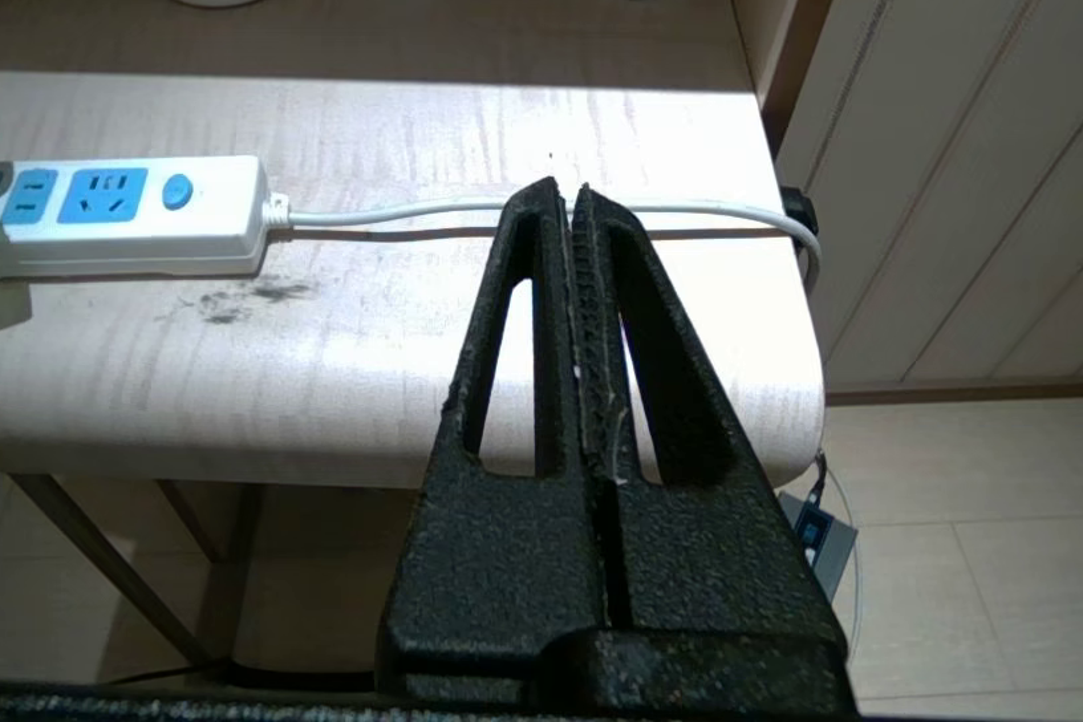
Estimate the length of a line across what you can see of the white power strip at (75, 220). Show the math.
True size ≈ 5.1 cm
Endpoints: (74, 161), (77, 275)
Size in the image = sqrt((77 - 74)^2 + (275 - 161)^2) = 114 px
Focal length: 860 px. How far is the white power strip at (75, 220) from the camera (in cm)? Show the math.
Depth = focal length * true size / size in the image = 860 * 5.1 / 114 = 38.5 cm
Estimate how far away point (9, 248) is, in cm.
35.9
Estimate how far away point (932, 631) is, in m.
1.013
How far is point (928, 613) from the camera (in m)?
1.026
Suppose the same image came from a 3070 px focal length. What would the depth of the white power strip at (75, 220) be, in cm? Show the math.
Depth = focal length * true size / size in the image = 3070 * 5.1 / 114 = 137.3 cm
